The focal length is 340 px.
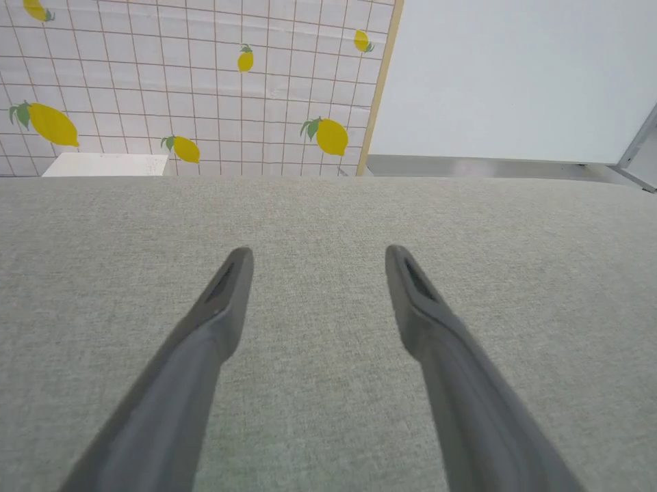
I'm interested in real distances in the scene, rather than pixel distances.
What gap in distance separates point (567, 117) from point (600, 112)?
0.137m

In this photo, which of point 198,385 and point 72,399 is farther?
point 72,399

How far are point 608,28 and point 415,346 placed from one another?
134.8 cm

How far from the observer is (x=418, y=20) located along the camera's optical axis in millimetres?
814

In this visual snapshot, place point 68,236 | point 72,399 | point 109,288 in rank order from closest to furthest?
point 72,399 < point 109,288 < point 68,236

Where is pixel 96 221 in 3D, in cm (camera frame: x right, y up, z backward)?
(-14.9, 1.6, -20.2)

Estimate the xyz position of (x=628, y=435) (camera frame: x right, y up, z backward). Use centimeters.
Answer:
(13.3, -8.4, -15.1)

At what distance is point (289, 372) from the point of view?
0.145m

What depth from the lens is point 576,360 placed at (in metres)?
0.179

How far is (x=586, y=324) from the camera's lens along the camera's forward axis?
0.201 metres

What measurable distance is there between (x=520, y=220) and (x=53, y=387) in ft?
1.079

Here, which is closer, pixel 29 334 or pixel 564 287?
pixel 29 334

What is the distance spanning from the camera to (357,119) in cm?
77.2

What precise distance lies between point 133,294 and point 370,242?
0.146 metres

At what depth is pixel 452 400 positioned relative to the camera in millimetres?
70

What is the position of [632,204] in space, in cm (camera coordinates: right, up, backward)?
(33.5, 4.6, -37.5)

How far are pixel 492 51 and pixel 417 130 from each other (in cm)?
28.0

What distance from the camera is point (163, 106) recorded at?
25.53 inches

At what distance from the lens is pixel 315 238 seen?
22.3 cm

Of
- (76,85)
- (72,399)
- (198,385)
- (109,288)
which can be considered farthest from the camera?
(76,85)

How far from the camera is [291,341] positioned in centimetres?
15.7

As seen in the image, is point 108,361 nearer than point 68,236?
Yes

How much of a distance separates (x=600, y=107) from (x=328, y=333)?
4.730 feet
